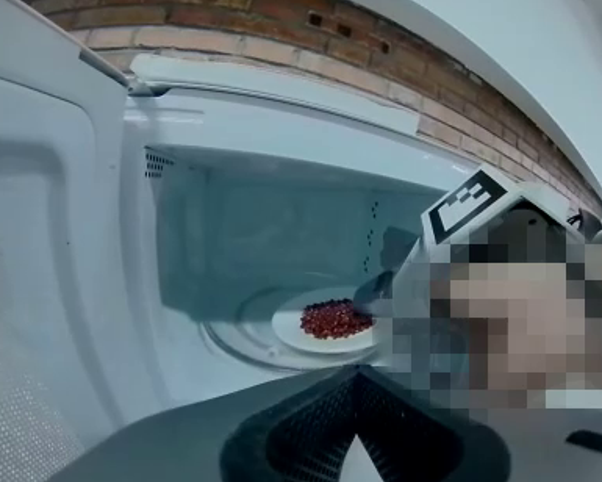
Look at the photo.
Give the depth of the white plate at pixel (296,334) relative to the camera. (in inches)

11

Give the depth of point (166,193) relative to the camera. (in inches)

7

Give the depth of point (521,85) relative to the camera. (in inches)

19

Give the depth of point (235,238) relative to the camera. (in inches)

16

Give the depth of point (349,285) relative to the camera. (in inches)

17

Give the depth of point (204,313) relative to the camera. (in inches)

11

